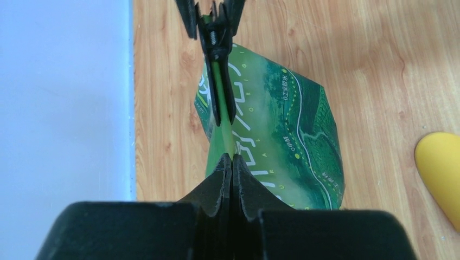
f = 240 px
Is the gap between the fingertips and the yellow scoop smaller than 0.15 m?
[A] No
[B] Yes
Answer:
A
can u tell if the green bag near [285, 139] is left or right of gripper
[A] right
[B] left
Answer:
A
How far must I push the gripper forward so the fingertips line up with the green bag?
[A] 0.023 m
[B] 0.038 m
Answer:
B
